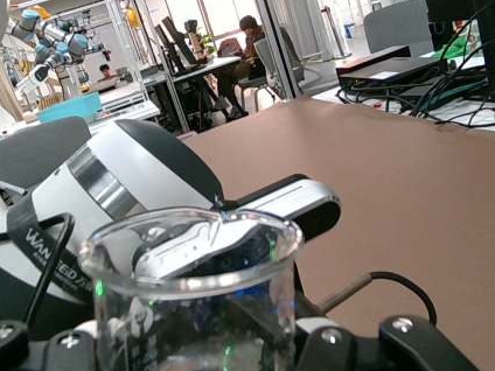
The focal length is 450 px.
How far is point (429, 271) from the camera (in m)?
0.432
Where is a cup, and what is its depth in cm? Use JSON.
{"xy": [193, 284], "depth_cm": 10.1}
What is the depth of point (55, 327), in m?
0.250
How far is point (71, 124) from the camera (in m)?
2.090
